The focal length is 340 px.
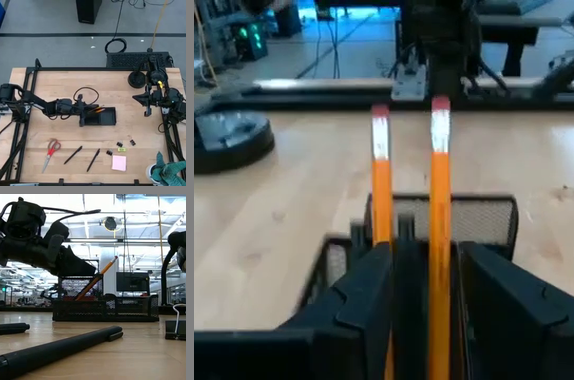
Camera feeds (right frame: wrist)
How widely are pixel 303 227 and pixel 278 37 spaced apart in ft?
17.458

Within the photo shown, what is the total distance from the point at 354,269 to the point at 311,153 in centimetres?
34.8

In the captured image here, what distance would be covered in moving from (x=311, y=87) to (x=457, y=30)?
0.872ft

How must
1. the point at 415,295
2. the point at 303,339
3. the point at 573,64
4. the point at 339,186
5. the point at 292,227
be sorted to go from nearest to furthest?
the point at 303,339, the point at 415,295, the point at 292,227, the point at 339,186, the point at 573,64

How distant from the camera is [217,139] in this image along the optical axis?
1.316 feet

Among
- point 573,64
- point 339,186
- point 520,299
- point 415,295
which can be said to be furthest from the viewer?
point 573,64

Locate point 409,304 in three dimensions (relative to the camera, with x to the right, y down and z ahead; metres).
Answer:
(0.008, 0.037, 0.110)

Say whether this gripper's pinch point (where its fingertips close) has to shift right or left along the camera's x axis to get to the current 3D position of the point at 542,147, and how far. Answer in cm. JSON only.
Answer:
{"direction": "right", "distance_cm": 17.6}

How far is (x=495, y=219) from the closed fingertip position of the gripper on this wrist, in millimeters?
143

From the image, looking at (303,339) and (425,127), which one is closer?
(303,339)

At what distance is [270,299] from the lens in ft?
0.772

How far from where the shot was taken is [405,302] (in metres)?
0.110

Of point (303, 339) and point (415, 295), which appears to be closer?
point (303, 339)

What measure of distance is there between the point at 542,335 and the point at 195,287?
25.6 centimetres

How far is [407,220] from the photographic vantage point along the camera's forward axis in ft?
0.396

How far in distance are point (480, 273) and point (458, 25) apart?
447mm

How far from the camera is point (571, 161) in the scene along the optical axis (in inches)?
14.56

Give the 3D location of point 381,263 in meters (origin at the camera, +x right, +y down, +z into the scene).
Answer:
(-0.001, 0.019, 0.088)

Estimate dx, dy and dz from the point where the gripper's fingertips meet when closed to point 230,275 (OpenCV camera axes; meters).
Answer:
(-0.128, 0.043, 0.148)

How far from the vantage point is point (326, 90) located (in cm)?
57.7

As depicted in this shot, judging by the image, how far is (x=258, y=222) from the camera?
0.309 meters

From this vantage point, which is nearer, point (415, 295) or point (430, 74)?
point (415, 295)

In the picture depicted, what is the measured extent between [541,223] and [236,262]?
0.252 meters

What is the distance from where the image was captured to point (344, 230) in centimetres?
29.4

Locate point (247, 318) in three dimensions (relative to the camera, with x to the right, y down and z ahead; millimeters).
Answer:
(-89, 84, 224)

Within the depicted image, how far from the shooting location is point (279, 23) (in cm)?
481.3

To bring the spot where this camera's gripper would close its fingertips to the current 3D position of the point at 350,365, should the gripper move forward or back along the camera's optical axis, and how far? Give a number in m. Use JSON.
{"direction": "back", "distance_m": 0.057}
